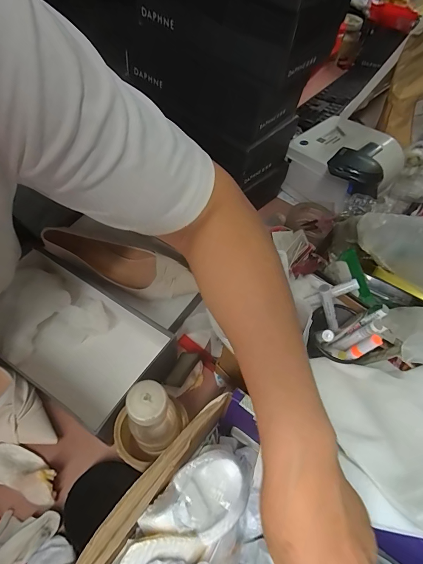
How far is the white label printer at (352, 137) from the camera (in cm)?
71.8
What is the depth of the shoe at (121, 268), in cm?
55.9
